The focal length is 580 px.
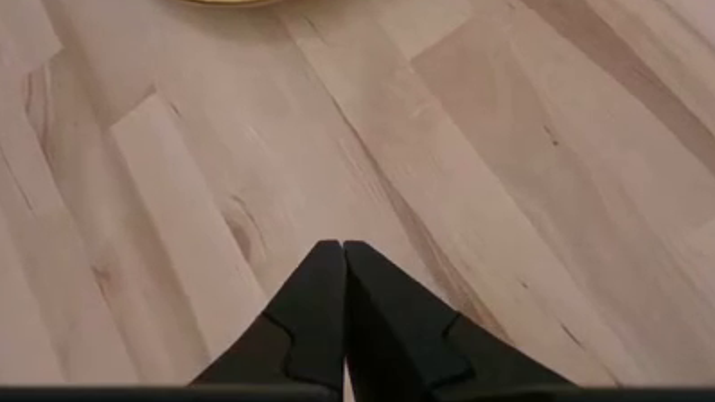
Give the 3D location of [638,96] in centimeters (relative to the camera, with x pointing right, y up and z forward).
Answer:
(13.9, 5.3, 30.2)

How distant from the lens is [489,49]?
321mm

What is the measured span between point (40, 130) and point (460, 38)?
0.921 feet

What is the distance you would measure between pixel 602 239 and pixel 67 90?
33.8 cm

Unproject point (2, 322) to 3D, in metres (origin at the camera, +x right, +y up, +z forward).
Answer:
(-0.227, -0.078, 0.352)

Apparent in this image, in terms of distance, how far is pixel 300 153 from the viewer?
0.332 metres

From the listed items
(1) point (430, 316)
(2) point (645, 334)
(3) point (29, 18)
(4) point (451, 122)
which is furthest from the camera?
(3) point (29, 18)

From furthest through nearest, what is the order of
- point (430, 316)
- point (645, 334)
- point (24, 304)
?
point (24, 304), point (645, 334), point (430, 316)

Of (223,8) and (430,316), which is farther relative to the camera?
(223,8)

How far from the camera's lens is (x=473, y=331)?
0.074m

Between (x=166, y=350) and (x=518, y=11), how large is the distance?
0.273 m

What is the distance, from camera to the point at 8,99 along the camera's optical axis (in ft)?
1.260

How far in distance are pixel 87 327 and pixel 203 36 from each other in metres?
0.195

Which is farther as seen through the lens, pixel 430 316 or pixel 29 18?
pixel 29 18

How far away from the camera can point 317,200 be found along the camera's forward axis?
325 mm

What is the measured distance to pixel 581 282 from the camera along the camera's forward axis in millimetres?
293

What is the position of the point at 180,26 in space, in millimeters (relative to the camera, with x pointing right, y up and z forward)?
(-116, 115, 364)

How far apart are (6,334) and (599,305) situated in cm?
34.2

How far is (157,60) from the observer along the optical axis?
1.194 ft

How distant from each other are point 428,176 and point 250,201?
10.2 cm

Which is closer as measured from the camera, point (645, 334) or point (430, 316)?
point (430, 316)

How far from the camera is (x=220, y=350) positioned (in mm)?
321

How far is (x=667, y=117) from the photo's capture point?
0.298m
